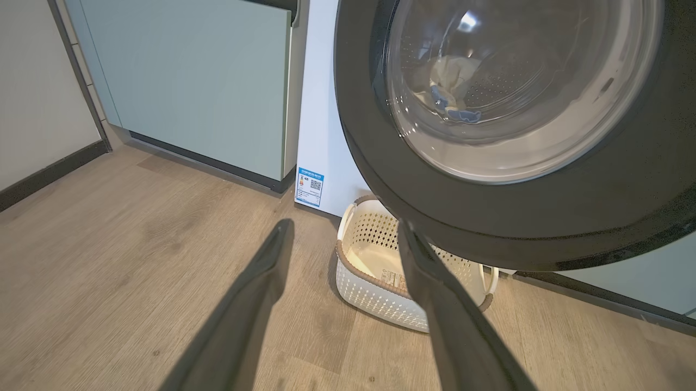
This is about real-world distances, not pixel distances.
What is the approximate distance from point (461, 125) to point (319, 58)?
286 millimetres

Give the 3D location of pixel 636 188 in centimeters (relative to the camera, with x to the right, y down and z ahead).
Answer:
(24.5, -0.1, 21.3)

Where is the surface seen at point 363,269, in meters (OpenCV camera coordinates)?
(0.039, 0.191, 0.629)

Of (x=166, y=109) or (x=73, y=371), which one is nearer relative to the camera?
(x=73, y=371)

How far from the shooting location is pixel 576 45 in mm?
360

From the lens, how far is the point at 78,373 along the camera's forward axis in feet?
1.333

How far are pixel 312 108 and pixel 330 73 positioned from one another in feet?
0.276

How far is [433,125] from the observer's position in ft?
1.657

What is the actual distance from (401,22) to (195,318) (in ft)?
2.106

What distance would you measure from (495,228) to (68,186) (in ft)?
3.340

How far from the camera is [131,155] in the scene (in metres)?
0.833

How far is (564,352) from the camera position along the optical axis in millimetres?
555

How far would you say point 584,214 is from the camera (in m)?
0.245

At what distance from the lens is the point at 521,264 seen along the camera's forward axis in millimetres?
292

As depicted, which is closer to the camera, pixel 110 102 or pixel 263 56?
pixel 263 56

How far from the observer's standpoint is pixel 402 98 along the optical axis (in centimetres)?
48.1

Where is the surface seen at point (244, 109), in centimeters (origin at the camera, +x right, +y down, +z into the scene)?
(-22.8, -17.6, 59.0)

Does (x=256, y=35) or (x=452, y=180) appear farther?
(x=256, y=35)

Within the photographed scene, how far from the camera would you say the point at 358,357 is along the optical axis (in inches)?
19.05

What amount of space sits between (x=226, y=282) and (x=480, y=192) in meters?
0.521

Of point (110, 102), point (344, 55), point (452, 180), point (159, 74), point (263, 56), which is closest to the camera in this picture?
point (452, 180)

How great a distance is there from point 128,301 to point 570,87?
86.7cm

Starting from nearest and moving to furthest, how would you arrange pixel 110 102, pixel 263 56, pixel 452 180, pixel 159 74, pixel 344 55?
pixel 452 180 < pixel 344 55 < pixel 263 56 < pixel 159 74 < pixel 110 102
